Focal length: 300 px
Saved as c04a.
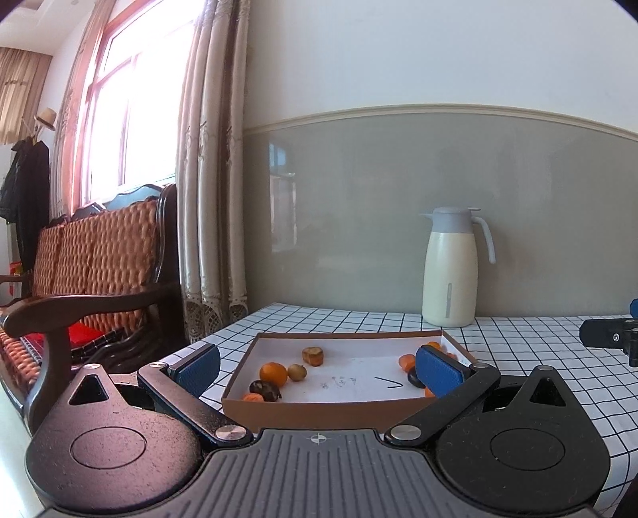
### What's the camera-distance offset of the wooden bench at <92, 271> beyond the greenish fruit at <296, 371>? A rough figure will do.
58 centimeters

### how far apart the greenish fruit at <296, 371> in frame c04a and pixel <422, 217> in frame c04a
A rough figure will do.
53 centimeters

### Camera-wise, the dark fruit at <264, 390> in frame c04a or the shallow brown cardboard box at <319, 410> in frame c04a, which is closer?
The shallow brown cardboard box

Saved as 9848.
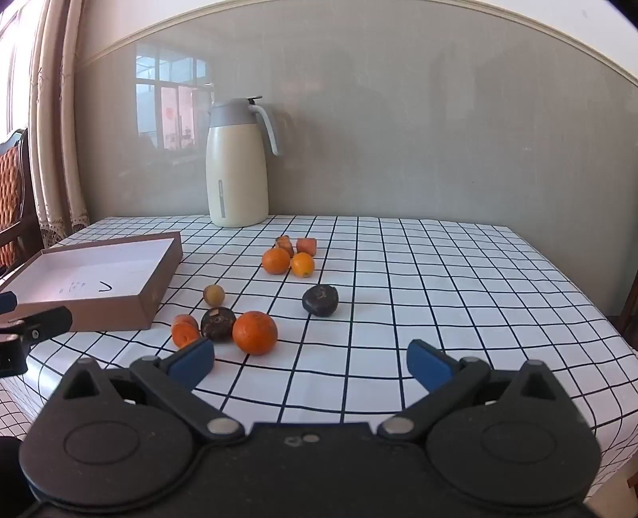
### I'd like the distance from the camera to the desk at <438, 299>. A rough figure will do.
36 centimeters

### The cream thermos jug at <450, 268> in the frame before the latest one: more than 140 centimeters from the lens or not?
No

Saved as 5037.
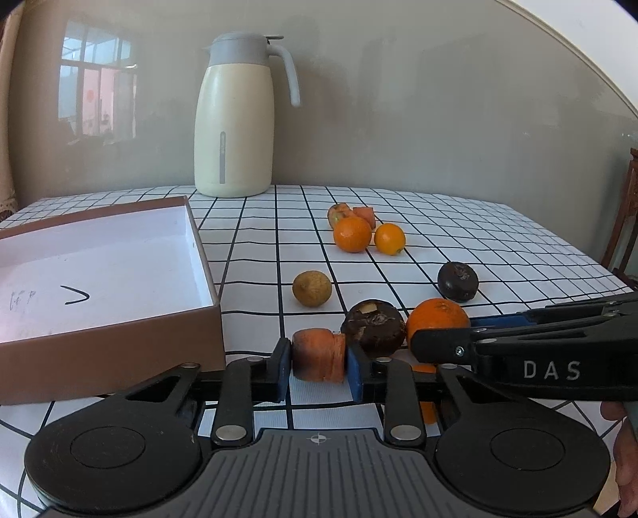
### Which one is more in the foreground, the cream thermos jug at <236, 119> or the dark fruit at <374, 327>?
The dark fruit

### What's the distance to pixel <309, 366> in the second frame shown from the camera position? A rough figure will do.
26 centimeters

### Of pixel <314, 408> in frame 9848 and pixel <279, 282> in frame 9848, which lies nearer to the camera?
Pixel <314, 408> in frame 9848

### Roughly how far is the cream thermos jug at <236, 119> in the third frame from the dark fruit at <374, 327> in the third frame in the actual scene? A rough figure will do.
38 centimeters

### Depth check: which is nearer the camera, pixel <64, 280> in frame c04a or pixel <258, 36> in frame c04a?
Pixel <258, 36> in frame c04a

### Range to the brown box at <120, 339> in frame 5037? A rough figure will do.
12 centimeters

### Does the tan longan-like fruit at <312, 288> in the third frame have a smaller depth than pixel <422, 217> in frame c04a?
Yes

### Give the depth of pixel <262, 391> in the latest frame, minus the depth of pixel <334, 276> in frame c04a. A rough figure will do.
-75 centimeters

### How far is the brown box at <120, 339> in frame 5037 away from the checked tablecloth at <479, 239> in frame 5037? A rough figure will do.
44 centimeters

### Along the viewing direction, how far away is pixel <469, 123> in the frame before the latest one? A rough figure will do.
55 centimeters

